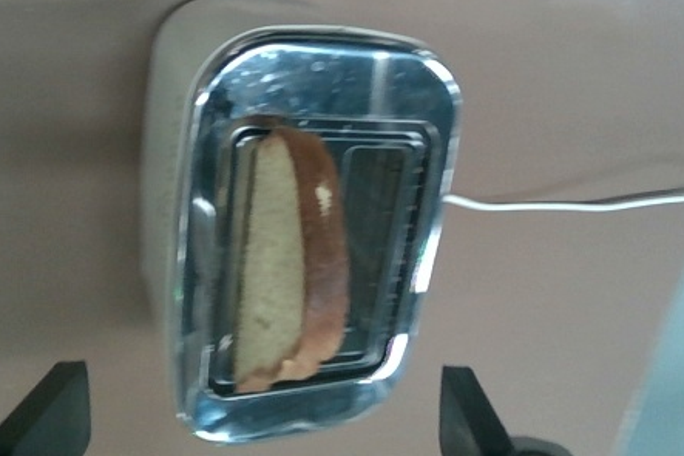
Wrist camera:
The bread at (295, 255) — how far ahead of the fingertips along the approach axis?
approx. 8.4 centimetres
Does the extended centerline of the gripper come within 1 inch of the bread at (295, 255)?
yes
